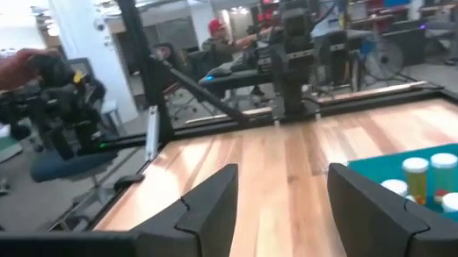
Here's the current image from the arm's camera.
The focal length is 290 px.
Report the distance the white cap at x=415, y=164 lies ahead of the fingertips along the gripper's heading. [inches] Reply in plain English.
The axial distance from the jaws to the white cap at x=415, y=164 is 8.3 inches.
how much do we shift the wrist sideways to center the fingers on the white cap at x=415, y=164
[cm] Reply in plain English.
The lateral move that lines the hand up with the white cap at x=415, y=164 is 17.9 centimeters to the right.
